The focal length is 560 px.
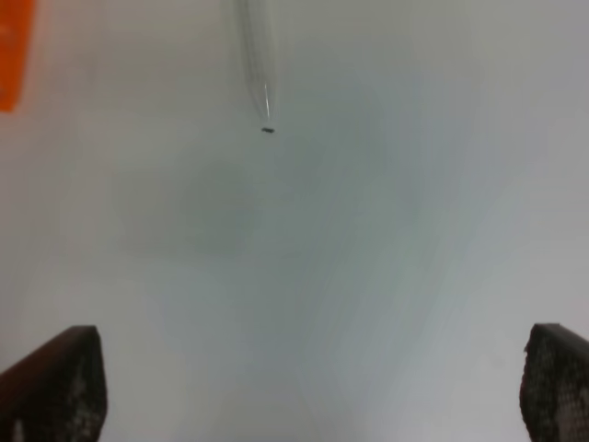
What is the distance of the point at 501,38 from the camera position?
36.0 centimetres

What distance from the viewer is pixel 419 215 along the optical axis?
350 mm

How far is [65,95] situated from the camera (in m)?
0.358

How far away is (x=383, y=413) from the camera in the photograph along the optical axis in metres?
0.342

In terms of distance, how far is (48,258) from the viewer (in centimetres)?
34.9

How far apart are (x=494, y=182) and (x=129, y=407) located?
263mm

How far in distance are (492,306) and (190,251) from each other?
0.189 meters

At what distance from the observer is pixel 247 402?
13.51 inches

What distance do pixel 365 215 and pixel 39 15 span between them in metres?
0.245

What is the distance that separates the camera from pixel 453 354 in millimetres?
344

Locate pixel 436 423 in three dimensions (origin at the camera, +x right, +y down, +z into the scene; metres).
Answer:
(0.085, 0.122, 0.342)

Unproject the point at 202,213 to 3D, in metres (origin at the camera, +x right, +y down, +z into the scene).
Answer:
(-0.059, -0.005, 0.351)

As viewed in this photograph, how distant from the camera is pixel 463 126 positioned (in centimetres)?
35.4

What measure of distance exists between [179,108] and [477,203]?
19.6cm

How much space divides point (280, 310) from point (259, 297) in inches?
0.60

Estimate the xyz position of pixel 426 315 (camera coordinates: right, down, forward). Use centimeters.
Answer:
(8.0, 5.7, 34.6)

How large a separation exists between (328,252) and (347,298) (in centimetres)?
3.1

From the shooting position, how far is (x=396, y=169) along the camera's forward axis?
352 mm
